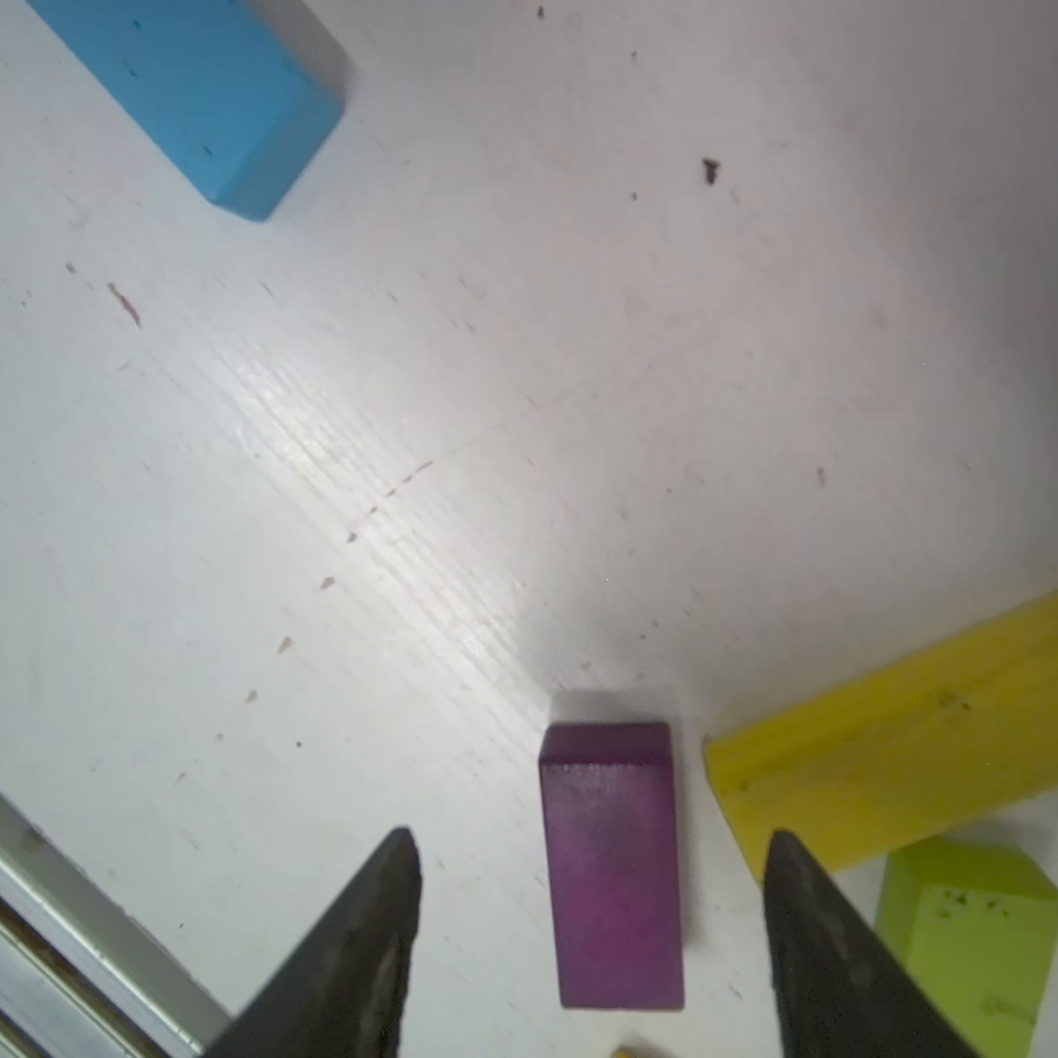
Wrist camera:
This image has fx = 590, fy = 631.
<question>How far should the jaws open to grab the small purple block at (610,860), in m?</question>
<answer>0.028</answer>
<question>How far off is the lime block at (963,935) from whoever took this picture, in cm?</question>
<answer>12.6</answer>
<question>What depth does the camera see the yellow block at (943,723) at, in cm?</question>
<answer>11.7</answer>
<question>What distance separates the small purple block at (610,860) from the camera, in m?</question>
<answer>0.128</answer>
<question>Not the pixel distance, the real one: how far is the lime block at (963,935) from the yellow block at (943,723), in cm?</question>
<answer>4.7</answer>
